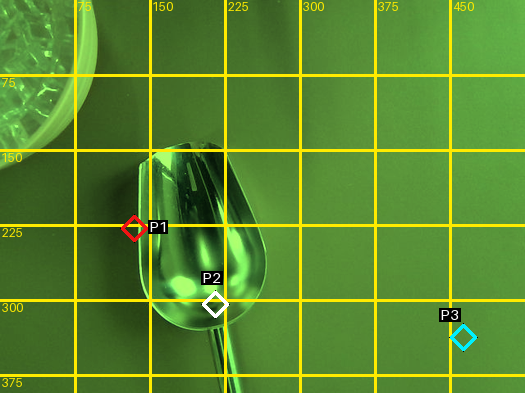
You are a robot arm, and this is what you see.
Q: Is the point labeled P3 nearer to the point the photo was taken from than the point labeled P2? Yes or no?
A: No
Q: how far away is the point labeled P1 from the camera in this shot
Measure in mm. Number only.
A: 328
